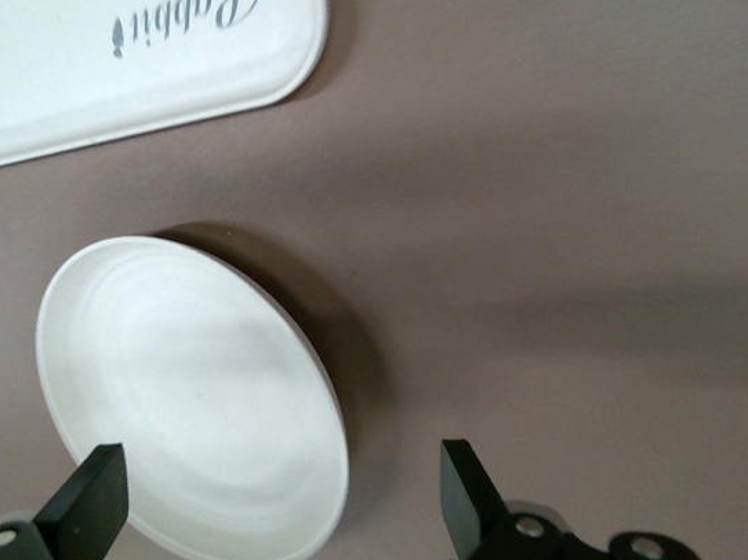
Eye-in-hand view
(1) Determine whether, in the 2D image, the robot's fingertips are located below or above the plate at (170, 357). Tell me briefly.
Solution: The robot's fingertips appear below the plate at (170, 357) in the 2D image.
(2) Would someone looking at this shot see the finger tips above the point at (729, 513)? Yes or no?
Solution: Yes.
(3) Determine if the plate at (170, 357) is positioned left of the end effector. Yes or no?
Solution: Yes.
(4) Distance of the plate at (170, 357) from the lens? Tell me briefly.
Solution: The distance between the lens and the plate at (170, 357) is 298 millimetres.
